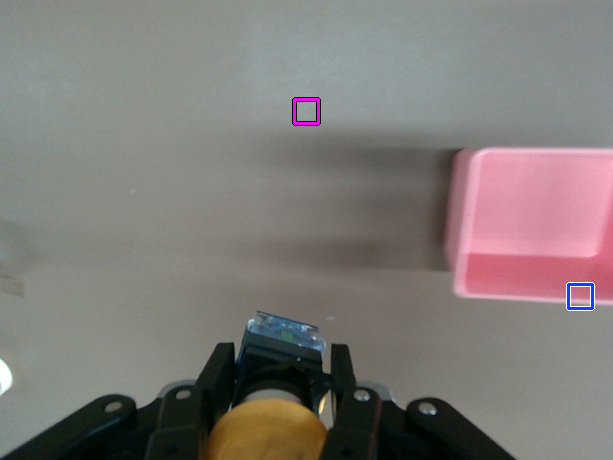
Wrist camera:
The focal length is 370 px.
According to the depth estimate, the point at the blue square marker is 273 millimeters from the camera.
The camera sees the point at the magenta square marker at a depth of 317 millimeters.
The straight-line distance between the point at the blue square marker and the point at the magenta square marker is 257 millimeters.
